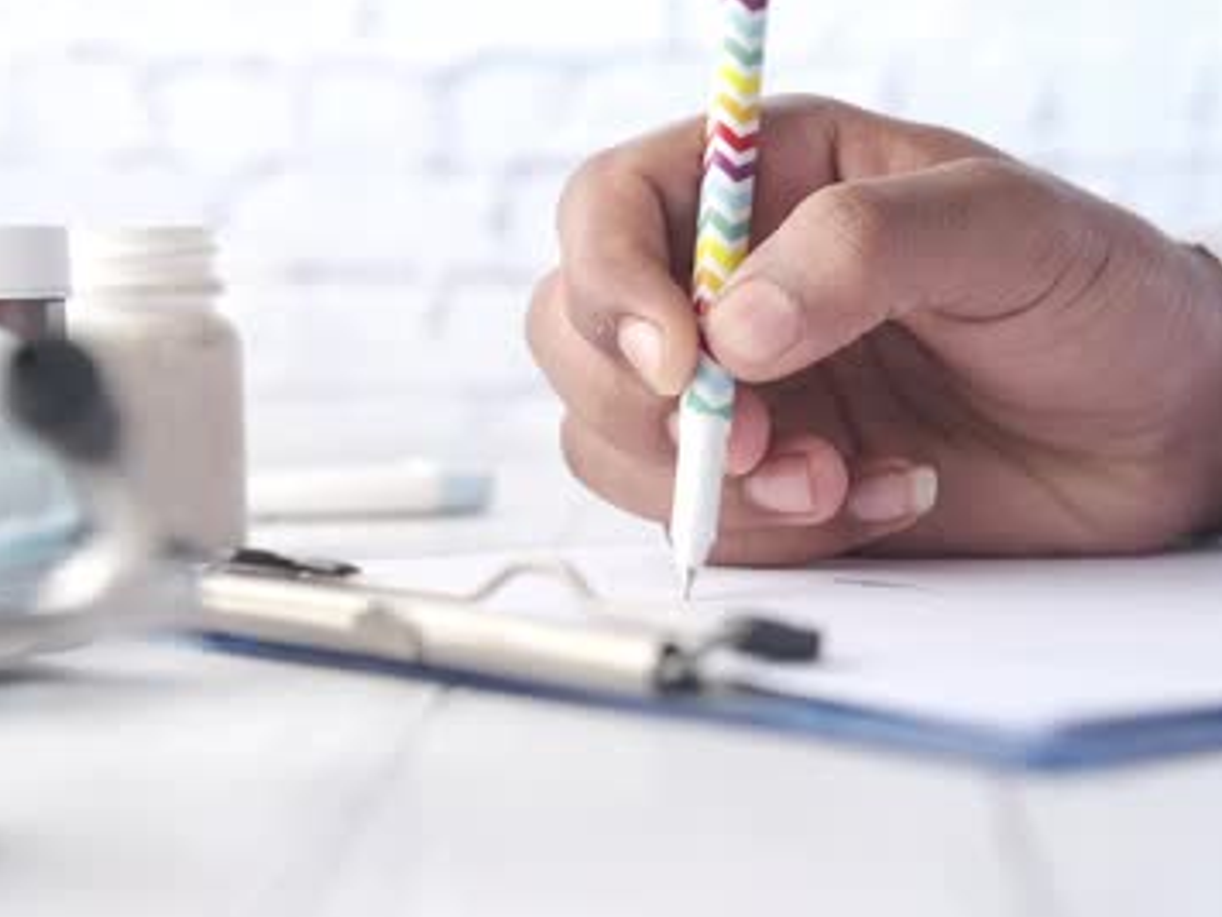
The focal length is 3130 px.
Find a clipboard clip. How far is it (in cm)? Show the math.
Location: (496, 633)
Edges: (200, 606), (818, 654)
Apparent size = √((818 − 200)² + (654 − 606)²) = 620 px
Actual size ≈ 10.0 cm
Depth = focal length × actual size / apparent size = 3130 × 10.0 / 620 = 50.5 cm
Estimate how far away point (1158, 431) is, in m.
0.696
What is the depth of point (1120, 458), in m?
0.698
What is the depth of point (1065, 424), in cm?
69.8
